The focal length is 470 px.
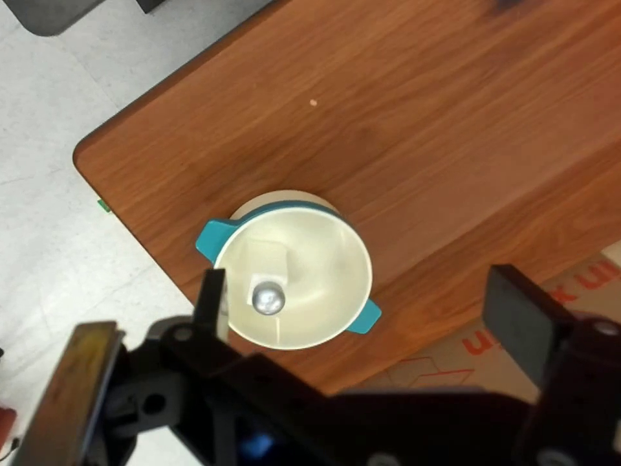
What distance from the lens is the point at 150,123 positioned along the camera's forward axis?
1.222ft

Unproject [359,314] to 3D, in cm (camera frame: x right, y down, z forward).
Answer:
(3.9, 6.6, 38.9)

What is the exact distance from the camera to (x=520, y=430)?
8.8 centimetres

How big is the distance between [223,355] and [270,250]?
303 millimetres

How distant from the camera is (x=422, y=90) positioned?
1.300 ft

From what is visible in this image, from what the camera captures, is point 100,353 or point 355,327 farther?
point 355,327

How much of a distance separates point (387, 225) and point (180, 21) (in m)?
0.779

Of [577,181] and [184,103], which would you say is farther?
[577,181]

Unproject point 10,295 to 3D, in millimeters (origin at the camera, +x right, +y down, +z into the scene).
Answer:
(-771, 161, 1166)

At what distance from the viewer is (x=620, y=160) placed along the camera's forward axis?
447mm

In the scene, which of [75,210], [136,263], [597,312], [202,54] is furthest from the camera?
[136,263]

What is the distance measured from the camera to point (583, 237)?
473mm

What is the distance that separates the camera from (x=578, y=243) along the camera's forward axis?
0.475 meters

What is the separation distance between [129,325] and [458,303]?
1.013 m

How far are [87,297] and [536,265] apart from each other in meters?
1.088

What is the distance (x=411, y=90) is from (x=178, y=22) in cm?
76.4

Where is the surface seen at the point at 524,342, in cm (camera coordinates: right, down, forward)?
(6.2, 3.2, 14.4)

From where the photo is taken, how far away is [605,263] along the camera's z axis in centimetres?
46.1

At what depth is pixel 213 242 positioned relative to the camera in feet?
1.187

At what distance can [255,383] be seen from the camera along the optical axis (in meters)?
0.090

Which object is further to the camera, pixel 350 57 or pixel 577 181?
pixel 577 181

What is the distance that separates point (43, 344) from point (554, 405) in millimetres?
1405

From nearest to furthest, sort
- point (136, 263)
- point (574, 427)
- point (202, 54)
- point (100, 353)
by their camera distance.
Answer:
point (574, 427) → point (100, 353) → point (202, 54) → point (136, 263)
